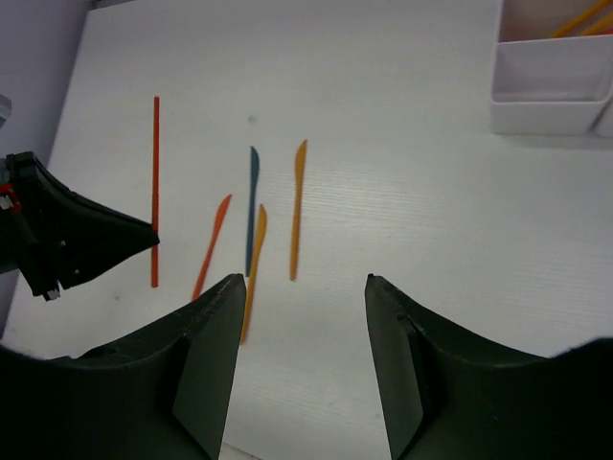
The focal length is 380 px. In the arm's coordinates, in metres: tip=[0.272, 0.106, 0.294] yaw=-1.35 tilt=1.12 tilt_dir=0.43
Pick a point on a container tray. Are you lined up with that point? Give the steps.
Container tray: pixel (552, 115)
Going straight down, the gripper lands at: (416, 300)
Gap right in the picture ≈ 0.141 m
Gap up in the picture ≈ 0.164 m
Picture right, in the arm's axes = (cos(yaw), sin(yaw)) = (cos(-1.35), sin(-1.35)) = (0.219, -0.976)
Picture up, in the arm's axes = (-sin(yaw), cos(yaw)) = (0.976, 0.219)
Move = gap right · picture right + gap up · picture up = 0.141 · (0.219, -0.976) + 0.164 · (0.976, 0.219) = (0.191, -0.102) m
Target = tip + move = (0.272, 0.106) + (0.191, -0.102) = (0.463, 0.004) m
Distance to move = √(0.191² + (-0.102)²) = 0.217 m
Lined up (within 0.02 m)? 0.217 ≥ 0.02, so no
